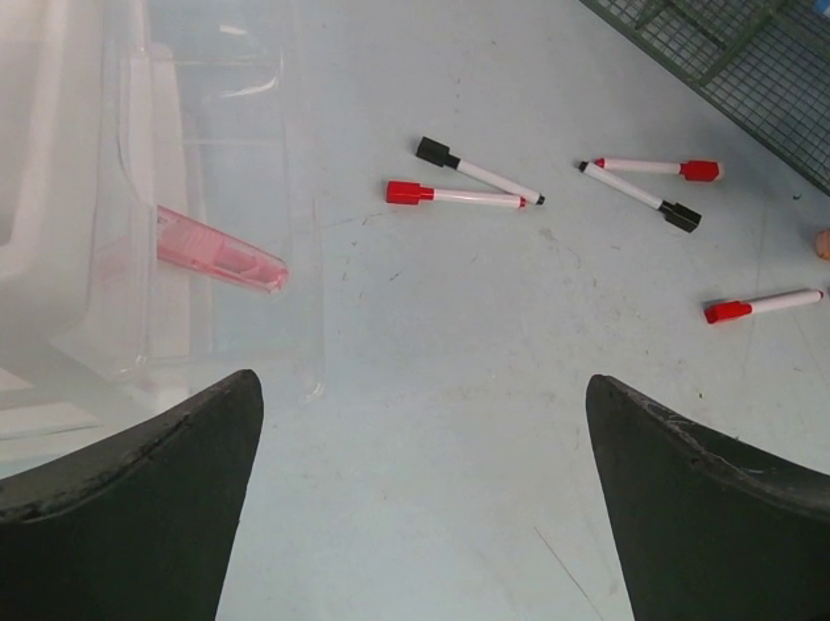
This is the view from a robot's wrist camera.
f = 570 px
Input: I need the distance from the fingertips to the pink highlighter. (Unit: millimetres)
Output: 188 mm
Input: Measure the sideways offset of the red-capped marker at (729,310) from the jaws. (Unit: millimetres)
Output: 228 mm right
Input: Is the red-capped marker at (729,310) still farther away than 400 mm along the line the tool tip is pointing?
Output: no
